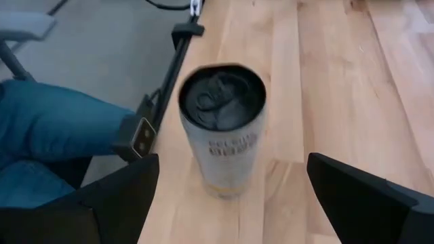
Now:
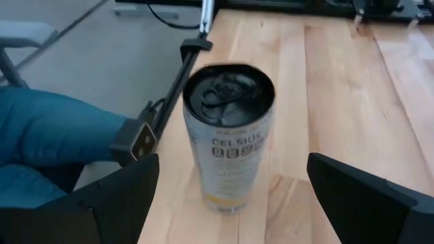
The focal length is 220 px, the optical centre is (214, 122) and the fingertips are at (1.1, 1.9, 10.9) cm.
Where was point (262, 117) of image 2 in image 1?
[254, 118]
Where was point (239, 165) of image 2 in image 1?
[235, 160]
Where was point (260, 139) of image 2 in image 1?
[254, 136]
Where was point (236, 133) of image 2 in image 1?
[231, 136]
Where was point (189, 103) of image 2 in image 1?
[185, 108]
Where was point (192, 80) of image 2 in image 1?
[186, 85]
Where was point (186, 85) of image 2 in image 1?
[181, 89]
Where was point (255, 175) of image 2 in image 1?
[252, 163]
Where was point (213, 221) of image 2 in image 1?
[216, 207]
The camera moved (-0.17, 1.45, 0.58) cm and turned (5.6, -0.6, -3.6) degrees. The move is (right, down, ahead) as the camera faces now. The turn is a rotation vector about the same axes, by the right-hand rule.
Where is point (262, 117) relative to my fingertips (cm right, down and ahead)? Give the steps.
Same point in image 1: (254, 118)
Lens distortion: small
With the camera's turn undone = (254, 118) rotated by (-5.6, 0.6, 3.6) degrees = (256, 142)
Parallax in y = 142 - 117 = 25 px
Pixels from centre = 142 - 122 = 20 px
Depth = (focal length · move down - pixels from centre · move ahead) / parallax = (220 · 1.45 - 20 · 0.58) / 25 = (319 - 11.6) / 25 = 307.4 / 25 = 12.3 cm
Right of the camera = (x - centre x) · depth / focal length = (262 - 214) · 12.3 / 220 = 2.7 cm
Down from the camera = (y - centre y) · depth / focal length = (117 - 122) · 12.3 / 220 = -0.3 cm
From the fingertips = (right, down, depth) - fingertips = (2.7, -0.3, 12.3) - (1.1, 1.9, 10.9) = (1.6, -2.2, 1.4) cm
Would closing now pinch that exact spot? no
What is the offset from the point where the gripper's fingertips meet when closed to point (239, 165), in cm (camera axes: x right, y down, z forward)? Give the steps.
Same point in image 1: (235, 160)
Lens distortion: small
With the camera's turn undone = (235, 160) rotated by (-5.6, 0.6, 3.6) degrees = (235, 184)
Parallax in y = 184 - 165 = 19 px
Pixels from centre = 184 - 122 = 62 px
Depth = (focal length · move down - pixels from centre · move ahead) / parallax = (220 · 1.45 - 62 · 0.58) / 19 = (319 - 35.96) / 19 = 283.04 / 19 = 14.9 cm
Right of the camera = (x - centre x) · depth / focal length = (239 - 214) · 14.9 / 220 = 1.7 cm
Down from the camera = (y - centre y) · depth / focal length = (165 - 122) · 14.9 / 220 = 2.9 cm
From the fingertips = (right, down, depth) - fingertips = (1.7, 2.9, 14.9) - (1.1, 1.9, 10.9) = (0.6, 1.0, 4.0) cm
Would closing now pinch that exact spot? no
